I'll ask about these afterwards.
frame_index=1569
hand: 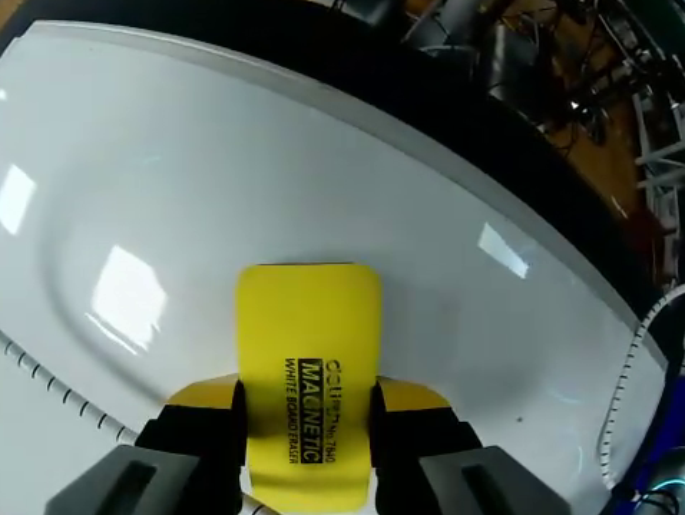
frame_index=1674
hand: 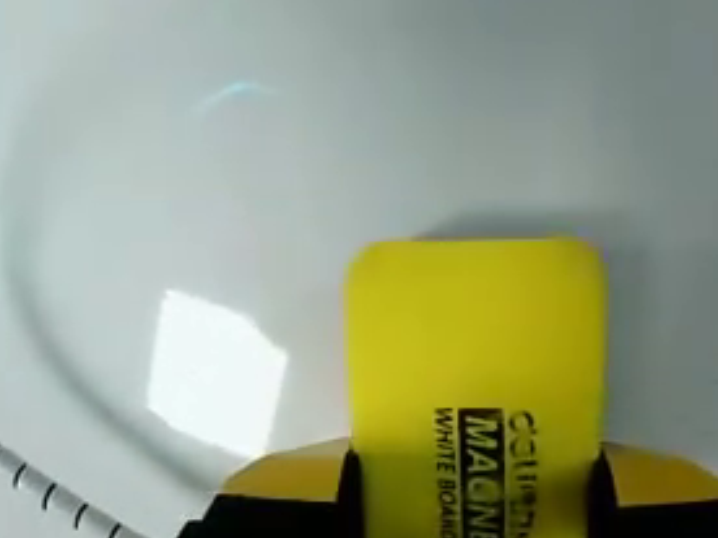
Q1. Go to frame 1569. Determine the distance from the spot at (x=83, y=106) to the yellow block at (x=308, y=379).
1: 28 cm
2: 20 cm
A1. 2

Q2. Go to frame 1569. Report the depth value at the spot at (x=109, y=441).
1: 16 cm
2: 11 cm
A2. 2

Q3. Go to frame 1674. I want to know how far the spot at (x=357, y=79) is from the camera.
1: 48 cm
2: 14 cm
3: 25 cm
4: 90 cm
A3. 2

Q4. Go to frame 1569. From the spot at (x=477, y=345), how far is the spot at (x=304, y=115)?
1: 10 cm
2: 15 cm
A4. 2

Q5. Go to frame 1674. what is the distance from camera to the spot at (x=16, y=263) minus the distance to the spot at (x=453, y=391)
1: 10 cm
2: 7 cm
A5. 2

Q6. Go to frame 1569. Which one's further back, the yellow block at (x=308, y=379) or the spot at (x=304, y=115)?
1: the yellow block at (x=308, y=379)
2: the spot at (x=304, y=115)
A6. 2

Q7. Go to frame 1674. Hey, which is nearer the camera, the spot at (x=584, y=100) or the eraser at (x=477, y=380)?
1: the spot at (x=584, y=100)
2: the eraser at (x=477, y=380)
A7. 2

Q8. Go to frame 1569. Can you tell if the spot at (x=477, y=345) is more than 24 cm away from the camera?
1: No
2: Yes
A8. 1

